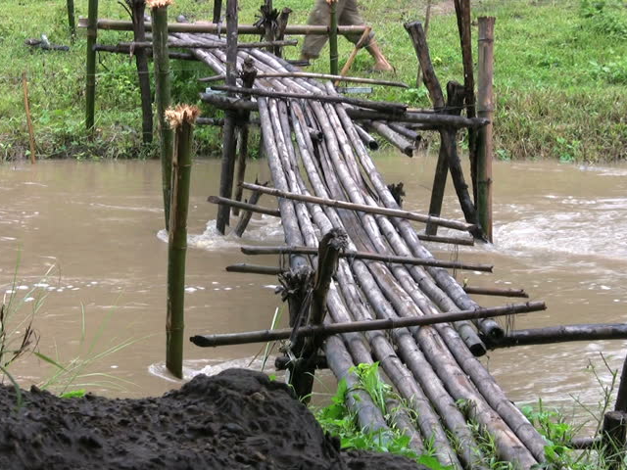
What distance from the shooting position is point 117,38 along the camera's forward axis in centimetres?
2665

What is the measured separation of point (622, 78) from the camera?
79.3ft

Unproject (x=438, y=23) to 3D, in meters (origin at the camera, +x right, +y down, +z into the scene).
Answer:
(1.75, -2.95, 29.51)

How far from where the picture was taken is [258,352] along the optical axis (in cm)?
1017

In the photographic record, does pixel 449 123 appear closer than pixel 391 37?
Yes

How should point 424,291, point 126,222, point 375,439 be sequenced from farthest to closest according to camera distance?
point 126,222 → point 424,291 → point 375,439

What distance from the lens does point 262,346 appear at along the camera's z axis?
11.0 metres

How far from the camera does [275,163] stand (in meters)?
12.6

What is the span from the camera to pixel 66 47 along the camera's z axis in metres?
26.0

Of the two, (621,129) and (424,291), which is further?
(621,129)

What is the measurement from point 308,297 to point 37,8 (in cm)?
2459

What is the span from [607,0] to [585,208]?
13.6 metres

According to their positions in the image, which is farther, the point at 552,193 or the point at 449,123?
the point at 552,193

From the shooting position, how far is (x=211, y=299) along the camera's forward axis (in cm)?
1249

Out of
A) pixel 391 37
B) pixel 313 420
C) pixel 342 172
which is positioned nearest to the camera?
pixel 313 420

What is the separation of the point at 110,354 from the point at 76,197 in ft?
24.2

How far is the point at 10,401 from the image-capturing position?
15.6 feet

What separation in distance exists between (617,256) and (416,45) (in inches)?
91.3

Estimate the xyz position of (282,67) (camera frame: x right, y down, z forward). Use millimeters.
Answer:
(-239, -1302, 16381)

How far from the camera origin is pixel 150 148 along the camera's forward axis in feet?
67.9

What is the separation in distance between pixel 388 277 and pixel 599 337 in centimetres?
164

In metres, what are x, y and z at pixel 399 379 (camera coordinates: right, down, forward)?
(0.33, 0.55, 8.01)

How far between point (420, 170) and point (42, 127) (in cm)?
379
